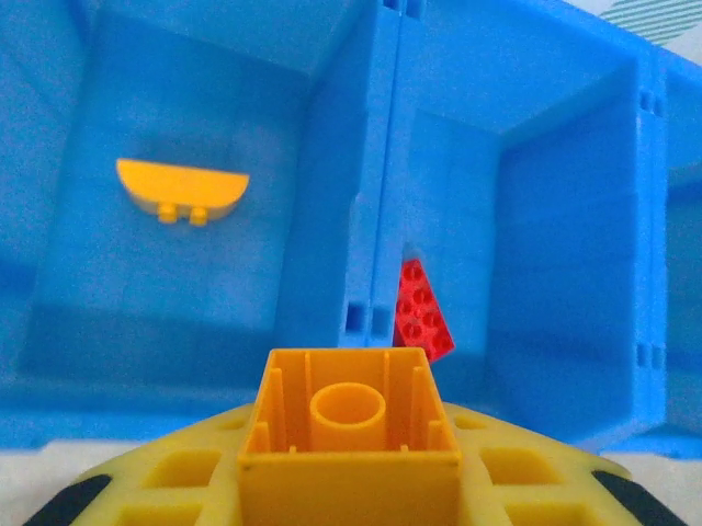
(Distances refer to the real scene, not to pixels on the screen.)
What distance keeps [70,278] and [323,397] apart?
200mm

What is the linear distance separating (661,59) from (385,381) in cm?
26.2

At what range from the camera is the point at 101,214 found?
0.23m

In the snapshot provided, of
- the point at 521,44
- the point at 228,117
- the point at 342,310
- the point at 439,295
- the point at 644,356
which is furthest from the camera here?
the point at 439,295

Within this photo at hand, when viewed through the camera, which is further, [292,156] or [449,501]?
[292,156]

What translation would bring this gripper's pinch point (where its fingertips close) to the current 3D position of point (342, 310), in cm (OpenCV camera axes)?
(-0.2, -1.8, 6.5)

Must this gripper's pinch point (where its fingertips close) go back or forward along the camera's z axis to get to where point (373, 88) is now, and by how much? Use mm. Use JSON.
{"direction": "forward", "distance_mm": 80}

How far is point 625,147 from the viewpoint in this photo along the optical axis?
9.08 inches

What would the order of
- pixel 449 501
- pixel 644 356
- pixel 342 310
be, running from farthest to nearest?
pixel 644 356 > pixel 342 310 > pixel 449 501

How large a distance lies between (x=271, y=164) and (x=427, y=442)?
0.22 metres

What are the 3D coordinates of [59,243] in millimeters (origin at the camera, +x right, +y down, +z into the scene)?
(-149, -11, 224)

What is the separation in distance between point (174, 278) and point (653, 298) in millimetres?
253

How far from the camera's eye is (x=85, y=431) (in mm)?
175

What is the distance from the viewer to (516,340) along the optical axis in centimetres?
28.2

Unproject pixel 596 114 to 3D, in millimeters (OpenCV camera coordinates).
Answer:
(147, -88, 250)

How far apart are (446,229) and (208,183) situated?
0.17 metres

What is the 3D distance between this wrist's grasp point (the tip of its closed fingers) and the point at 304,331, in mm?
108

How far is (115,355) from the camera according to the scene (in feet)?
0.74

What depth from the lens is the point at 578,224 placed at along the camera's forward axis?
9.95 inches

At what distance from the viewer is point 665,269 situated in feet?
0.72

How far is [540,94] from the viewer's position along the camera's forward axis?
0.900 ft

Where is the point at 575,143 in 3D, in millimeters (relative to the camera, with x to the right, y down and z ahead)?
(142, -75, 263)

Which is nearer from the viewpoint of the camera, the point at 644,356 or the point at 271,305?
the point at 644,356

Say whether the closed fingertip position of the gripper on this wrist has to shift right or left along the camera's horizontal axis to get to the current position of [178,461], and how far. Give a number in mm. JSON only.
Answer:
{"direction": "left", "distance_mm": 27}

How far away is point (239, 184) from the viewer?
0.742 ft

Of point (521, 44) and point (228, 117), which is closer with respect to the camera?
point (521, 44)

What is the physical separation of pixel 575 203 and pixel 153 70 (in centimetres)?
26.0
